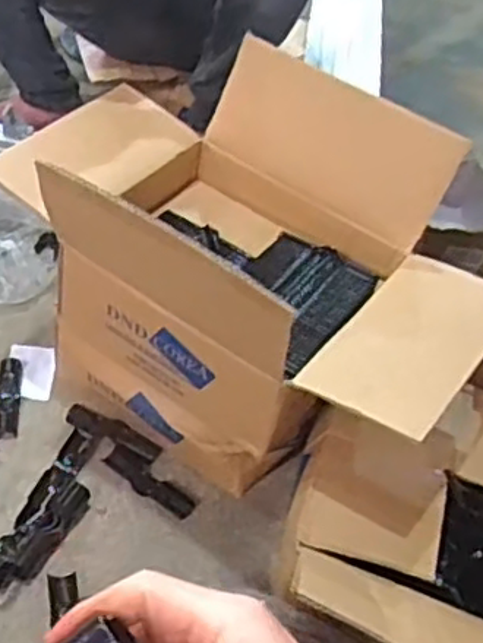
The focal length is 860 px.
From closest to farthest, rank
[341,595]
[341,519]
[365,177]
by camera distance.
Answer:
[341,595] < [341,519] < [365,177]

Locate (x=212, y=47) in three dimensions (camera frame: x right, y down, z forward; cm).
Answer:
(-4.5, -40.6, 131.3)

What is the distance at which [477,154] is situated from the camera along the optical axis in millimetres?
1548

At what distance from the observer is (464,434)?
1.003m

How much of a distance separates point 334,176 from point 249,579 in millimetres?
478

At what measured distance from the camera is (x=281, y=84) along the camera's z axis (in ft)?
3.407

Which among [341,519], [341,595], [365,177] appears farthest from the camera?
[365,177]

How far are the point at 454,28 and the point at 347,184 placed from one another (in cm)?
116.7

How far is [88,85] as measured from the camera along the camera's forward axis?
1.495 metres

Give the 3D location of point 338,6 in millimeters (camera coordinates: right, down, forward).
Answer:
(172, -569, 1634)

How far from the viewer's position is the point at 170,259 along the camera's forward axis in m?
0.829

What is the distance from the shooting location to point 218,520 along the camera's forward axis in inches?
39.16

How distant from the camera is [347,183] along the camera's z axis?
1039 millimetres

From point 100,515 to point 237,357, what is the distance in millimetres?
285

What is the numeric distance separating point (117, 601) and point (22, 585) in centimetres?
62.6

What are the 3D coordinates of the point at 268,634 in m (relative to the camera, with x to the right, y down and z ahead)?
(0.011, 0.121, 0.326)

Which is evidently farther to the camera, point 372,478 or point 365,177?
point 365,177

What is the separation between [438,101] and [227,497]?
1.042m

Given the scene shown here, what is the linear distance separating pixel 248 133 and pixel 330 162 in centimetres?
11.1

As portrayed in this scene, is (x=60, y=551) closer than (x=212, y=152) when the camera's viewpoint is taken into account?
Yes

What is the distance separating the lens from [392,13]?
197.4cm

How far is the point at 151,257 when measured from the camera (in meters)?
0.844

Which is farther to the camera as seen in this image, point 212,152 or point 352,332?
point 212,152
